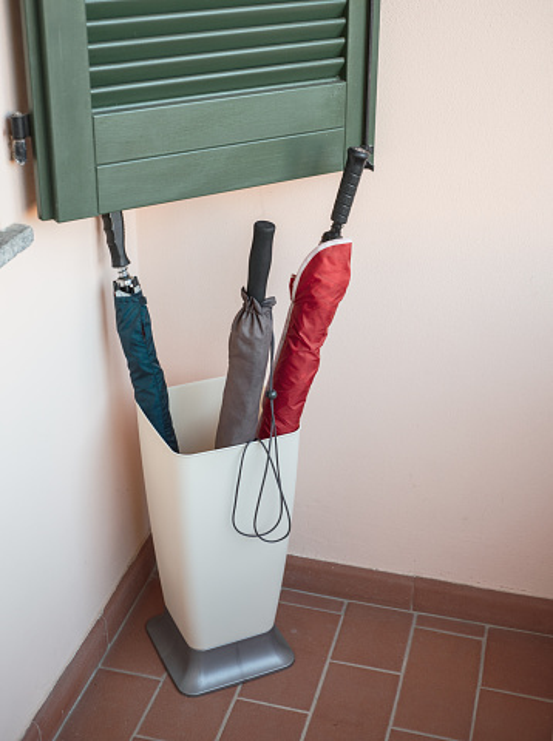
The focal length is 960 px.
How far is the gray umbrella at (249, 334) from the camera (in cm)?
168.2
